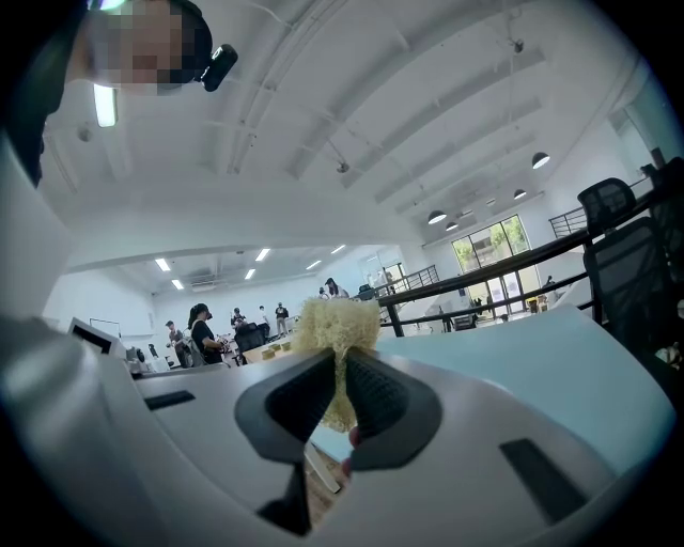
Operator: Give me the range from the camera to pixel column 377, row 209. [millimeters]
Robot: 5256
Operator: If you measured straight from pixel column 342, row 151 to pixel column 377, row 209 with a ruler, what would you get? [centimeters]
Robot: 264.1
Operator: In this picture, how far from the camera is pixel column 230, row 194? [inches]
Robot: 82.9
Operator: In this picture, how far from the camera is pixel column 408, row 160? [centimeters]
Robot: 373.8
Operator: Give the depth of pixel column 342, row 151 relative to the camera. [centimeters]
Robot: 298.1
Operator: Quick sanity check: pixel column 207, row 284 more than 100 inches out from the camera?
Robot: yes
